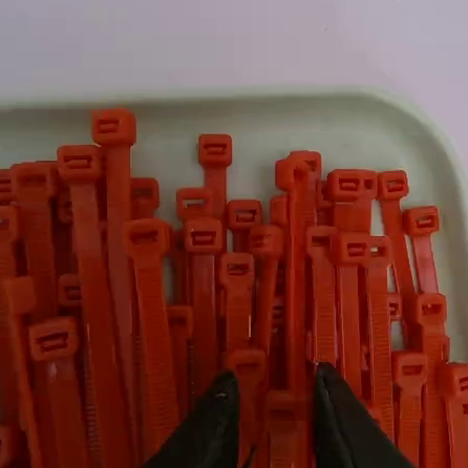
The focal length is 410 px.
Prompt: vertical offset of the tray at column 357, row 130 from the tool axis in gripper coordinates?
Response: 4.8 centimetres up

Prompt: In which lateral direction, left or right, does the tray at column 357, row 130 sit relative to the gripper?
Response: right

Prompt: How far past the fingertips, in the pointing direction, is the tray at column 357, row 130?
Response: approximately 5.6 centimetres

